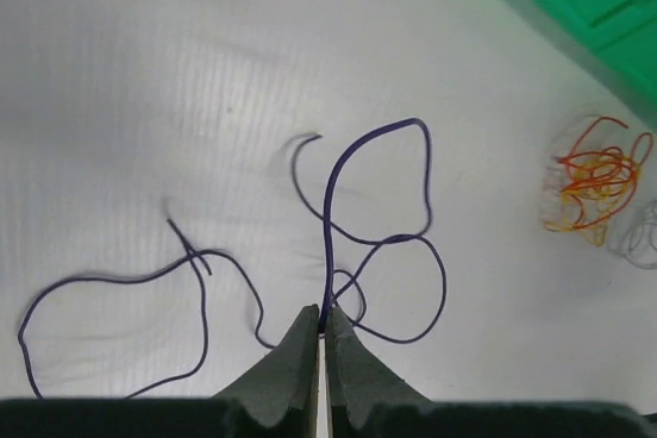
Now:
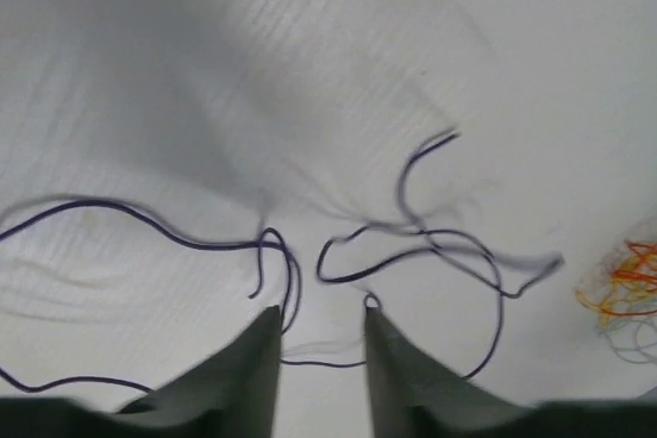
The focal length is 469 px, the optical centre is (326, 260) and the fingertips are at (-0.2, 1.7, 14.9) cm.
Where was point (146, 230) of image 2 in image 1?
[101, 285]
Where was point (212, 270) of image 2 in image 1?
[173, 288]
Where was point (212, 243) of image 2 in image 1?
[157, 271]
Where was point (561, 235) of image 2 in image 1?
[471, 175]
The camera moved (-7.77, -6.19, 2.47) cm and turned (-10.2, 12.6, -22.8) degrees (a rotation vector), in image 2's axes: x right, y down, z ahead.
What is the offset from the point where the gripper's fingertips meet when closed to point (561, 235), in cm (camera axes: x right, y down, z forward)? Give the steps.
In image 1: (471, 175)
Lens distortion: small
With the camera's turn undone = (471, 175) rotated by (10.2, -12.6, 22.8) degrees = (407, 137)
Parallax in x = 407 - 561 = -154 px
Pixels from centre = 407 - 326 = 81 px
Depth = (focal length * move right - pixels from centre * move ahead) / parallax = (469 * (-7.77) - 81 * 2.47) / (-154) = (-3644.13 - 200.07) / (-154) = -3844.2 / (-154) = 25.0 cm
Right of the camera = (x - centre x) * depth / focal length = (561 - 326) * 25.0 / 469 = 12.5 cm
Down from the camera = (y - centre y) * depth / focal length = (235 - 260) * 25.0 / 469 = -1.3 cm
Offset = (right, down, depth) - fingertips = (12.5, -1.3, 25.0) - (-0.2, 1.7, 14.9) = (12.7, -3.0, 10.1) cm
Between the fingers? no
